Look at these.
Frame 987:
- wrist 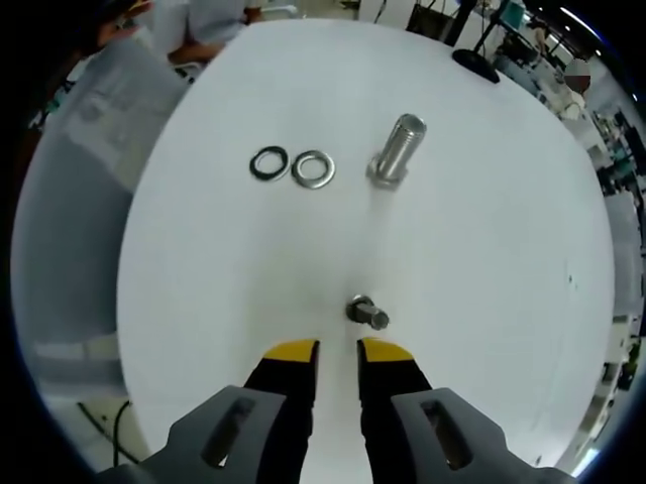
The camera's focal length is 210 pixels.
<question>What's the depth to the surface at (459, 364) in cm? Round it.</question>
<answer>Around 14 cm.</answer>
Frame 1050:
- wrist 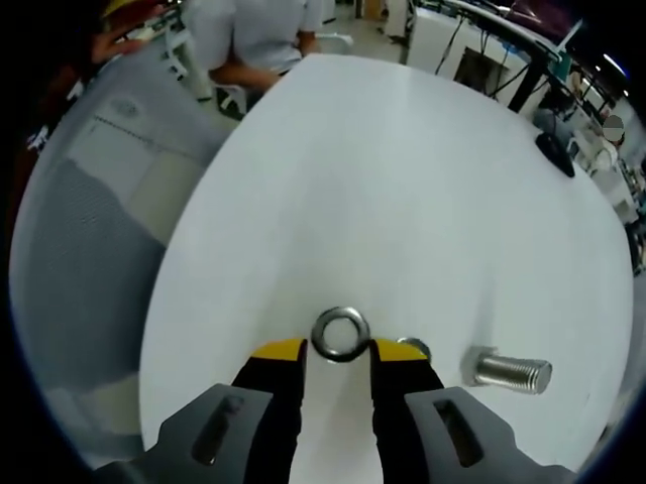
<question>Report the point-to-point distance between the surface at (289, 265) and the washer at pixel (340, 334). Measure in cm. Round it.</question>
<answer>Looks like 6 cm.</answer>
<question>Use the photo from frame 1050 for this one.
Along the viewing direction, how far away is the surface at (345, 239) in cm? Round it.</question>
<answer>About 14 cm.</answer>
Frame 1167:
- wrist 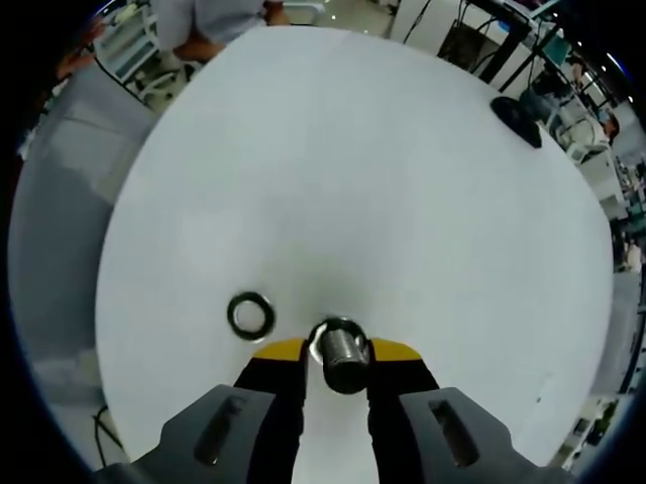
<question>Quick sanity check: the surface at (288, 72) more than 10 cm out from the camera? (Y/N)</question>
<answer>Y.</answer>
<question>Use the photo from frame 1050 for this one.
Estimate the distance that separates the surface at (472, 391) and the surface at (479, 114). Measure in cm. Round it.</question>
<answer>roughly 32 cm</answer>
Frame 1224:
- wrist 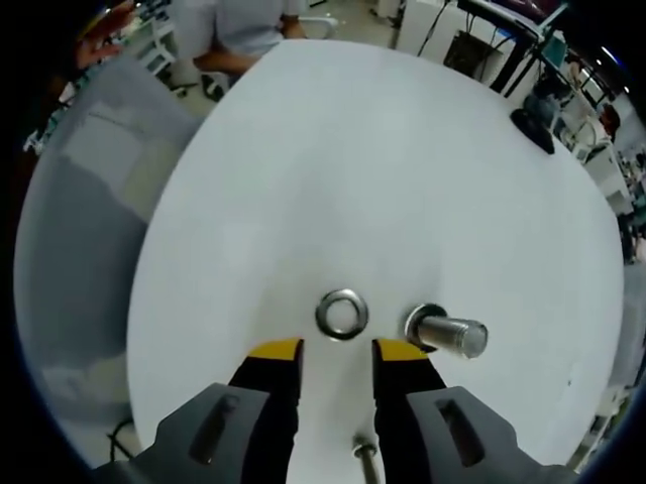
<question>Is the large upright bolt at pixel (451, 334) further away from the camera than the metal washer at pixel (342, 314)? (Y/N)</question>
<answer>N.</answer>
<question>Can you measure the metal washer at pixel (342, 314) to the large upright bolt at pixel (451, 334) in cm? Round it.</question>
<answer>It's about 7 cm.</answer>
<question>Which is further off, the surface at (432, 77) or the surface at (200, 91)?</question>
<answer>The surface at (200, 91) is further away.</answer>
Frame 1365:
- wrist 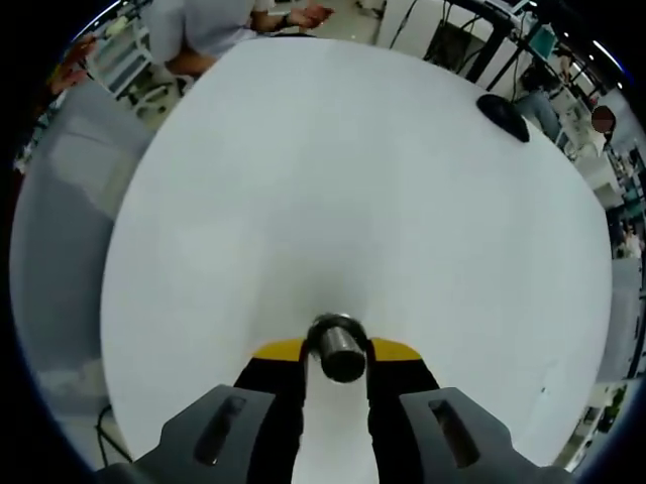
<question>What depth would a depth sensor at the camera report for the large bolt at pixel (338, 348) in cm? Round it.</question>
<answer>It's 8 cm away.</answer>
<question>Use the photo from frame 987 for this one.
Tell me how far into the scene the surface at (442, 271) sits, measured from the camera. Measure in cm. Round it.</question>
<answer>15 cm or so.</answer>
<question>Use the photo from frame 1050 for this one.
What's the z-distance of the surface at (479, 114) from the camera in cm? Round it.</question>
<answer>About 20 cm from the camera.</answer>
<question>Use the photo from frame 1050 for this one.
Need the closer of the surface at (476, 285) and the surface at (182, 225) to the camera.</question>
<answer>The surface at (476, 285) is closer.</answer>
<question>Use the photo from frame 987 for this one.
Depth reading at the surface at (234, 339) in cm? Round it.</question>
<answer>I'd estimate 14 cm.</answer>
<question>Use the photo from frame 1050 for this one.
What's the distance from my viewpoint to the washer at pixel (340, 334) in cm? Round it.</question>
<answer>Looks like 12 cm.</answer>
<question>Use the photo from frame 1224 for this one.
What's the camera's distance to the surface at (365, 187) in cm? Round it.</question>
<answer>It's 16 cm away.</answer>
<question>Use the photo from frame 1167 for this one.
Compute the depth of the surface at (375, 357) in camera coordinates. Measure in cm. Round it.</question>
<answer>About 8 cm from the camera.</answer>
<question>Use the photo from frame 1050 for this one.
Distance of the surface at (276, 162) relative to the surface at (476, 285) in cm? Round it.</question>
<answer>19 cm or so.</answer>
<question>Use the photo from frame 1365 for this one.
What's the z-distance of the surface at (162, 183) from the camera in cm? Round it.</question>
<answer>I'd estimate 16 cm.</answer>
